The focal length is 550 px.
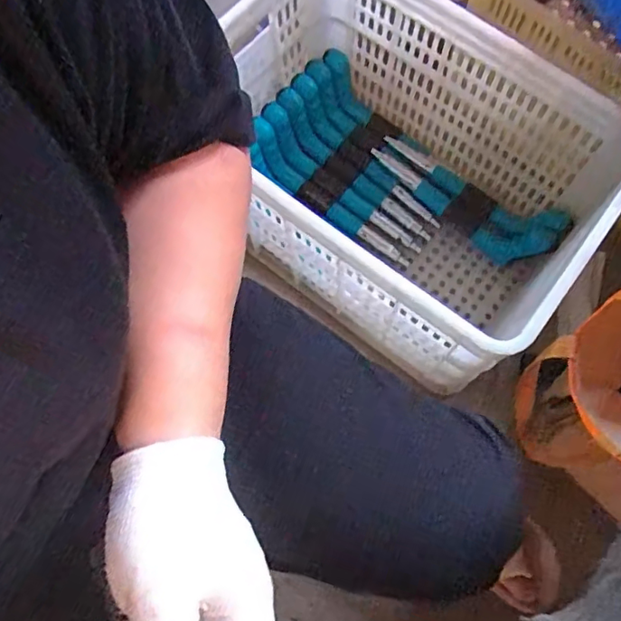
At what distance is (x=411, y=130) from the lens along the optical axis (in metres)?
0.927

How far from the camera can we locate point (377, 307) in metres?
0.703

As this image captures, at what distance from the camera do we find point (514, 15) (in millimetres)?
772

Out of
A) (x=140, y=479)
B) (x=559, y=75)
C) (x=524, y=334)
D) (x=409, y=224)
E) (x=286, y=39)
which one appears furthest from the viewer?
(x=409, y=224)

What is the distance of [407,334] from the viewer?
710 millimetres

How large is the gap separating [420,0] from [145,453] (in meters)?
0.683

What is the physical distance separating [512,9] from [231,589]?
830 millimetres

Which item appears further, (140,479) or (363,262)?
(363,262)

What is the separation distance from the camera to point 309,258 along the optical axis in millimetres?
739

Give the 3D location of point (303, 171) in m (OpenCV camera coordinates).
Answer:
(-0.011, -0.239, 0.931)

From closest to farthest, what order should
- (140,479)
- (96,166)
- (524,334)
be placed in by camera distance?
(96,166) → (140,479) → (524,334)

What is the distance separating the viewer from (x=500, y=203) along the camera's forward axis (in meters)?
0.899

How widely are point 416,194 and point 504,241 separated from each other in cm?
16.6

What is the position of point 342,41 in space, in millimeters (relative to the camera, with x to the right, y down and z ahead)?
(52, -435, 869)

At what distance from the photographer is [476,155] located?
86.6 centimetres

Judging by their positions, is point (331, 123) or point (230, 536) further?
point (331, 123)

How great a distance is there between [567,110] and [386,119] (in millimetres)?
353

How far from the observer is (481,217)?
2.903ft

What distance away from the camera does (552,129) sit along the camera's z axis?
0.717 metres

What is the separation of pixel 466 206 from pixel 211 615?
0.785 meters

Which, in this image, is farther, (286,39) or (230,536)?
(286,39)

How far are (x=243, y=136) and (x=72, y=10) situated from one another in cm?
13.7

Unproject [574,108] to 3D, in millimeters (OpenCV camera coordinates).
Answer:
(331, -253, 657)
